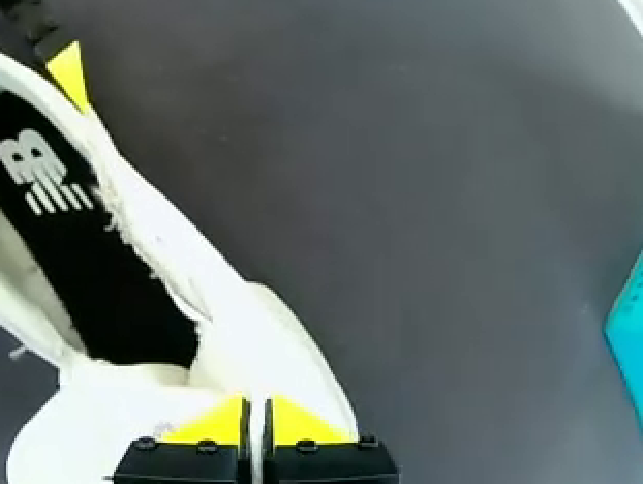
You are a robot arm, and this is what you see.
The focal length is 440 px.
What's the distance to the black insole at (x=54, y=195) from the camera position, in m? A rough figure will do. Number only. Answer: 0.18
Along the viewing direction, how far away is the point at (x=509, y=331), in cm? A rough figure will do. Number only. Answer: 29
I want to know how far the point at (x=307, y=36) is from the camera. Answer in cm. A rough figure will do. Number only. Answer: 26
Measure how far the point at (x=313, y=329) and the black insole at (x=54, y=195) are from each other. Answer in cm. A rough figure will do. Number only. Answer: 16
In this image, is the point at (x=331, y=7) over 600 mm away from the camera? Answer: no
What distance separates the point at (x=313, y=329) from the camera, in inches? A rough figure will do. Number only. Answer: 10
